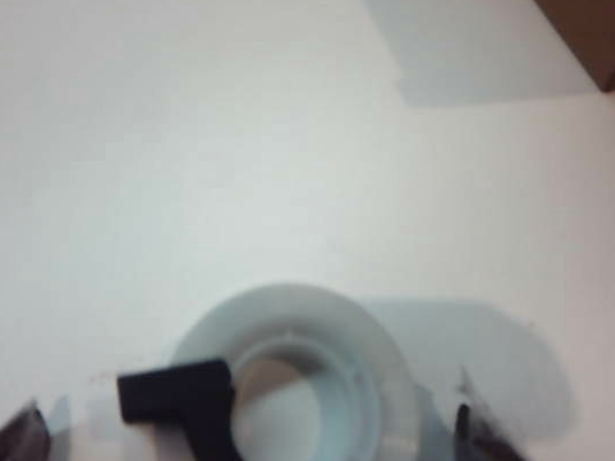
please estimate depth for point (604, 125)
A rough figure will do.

14 cm

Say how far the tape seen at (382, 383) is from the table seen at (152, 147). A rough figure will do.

9 cm

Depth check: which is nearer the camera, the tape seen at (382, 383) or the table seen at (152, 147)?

The tape

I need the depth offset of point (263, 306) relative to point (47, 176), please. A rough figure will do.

-3 cm

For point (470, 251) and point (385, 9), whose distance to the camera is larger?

Point (385, 9)

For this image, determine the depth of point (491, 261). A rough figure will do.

13 cm

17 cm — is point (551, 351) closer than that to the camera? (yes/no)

Yes

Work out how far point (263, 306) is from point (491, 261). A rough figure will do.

6 cm

